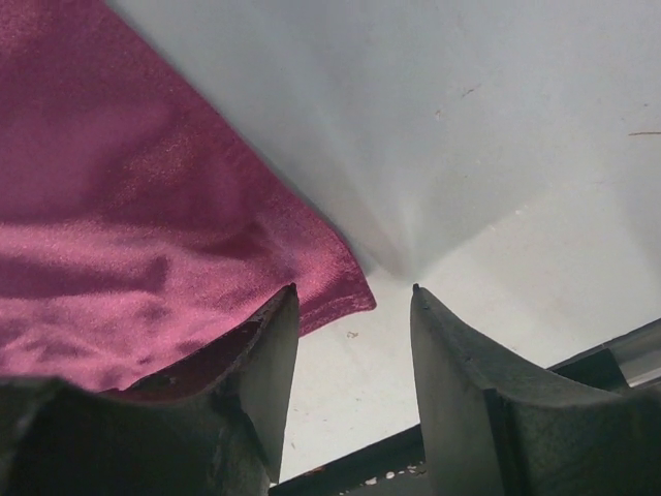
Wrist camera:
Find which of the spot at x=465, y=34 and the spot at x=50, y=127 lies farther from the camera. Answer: the spot at x=50, y=127
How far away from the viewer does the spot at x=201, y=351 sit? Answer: about 9.5 centimetres
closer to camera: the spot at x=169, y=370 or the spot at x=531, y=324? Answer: the spot at x=169, y=370
